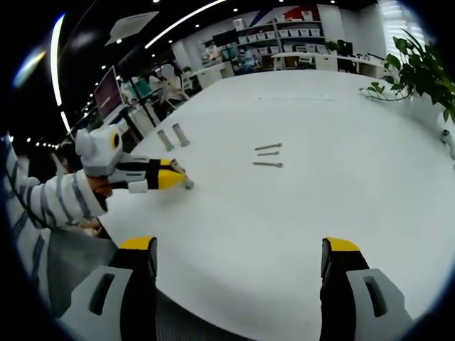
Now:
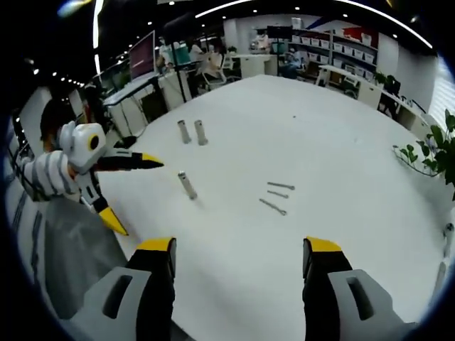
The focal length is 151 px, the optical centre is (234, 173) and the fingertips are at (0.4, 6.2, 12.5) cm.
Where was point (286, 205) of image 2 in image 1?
[279, 159]
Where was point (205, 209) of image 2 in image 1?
[204, 193]
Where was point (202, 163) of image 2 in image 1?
[190, 158]
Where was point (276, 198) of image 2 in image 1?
[267, 157]
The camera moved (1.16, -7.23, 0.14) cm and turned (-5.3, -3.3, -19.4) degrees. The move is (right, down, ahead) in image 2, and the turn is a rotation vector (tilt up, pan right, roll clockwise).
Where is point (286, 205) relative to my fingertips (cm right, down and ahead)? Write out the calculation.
Same point in image 1: (279, 159)
Lens distortion: small
Corrected for the turn = (279, 159) rotated by (5.3, 3.3, 19.4) degrees = (293, 162)
Shift in y = 162 - 205 = -43 px
Pixels from centre = 162 - 173 = -11 px
Depth = (focal length × move down - pixels from centre × move ahead) / shift = (151 × (-7.23) - (-11) × 0.14) / (-43) = (-1091.73 - (-1.54)) / (-43) = -1090.19 / (-43) = 25.4 cm
Right of the camera ≈ 9.1 cm
Down from the camera ≈ 5.7 cm
Offset = (right, down, depth) - fingertips = (9.1, 5.7, 25.4) - (0.4, 6.2, 12.5) = (8.7, -0.5, 12.9) cm
Between the fingers? no
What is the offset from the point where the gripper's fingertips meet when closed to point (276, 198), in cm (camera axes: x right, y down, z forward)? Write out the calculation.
Same point in image 1: (267, 157)
Lens distortion: small
Corrected for the turn = (267, 157) rotated by (5.3, 3.3, 19.4) degrees = (282, 156)
Shift in y = 156 - 198 = -42 px
Pixels from centre = 156 - 173 = -17 px
Depth = (focal length × move down - pixels from centre × move ahead) / shift = (151 × (-7.23) - (-17) × 0.14) / (-42) = (-1091.73 - (-2.38)) / (-42) = -1089.35 / (-42) = 25.9 cm
Right of the camera ≈ 7.4 cm
Down from the camera ≈ 4.5 cm
Offset = (right, down, depth) - fingertips = (7.4, 4.5, 25.9) - (0.4, 6.2, 12.5) = (7.0, -1.7, 13.4) cm
Between the fingers? no
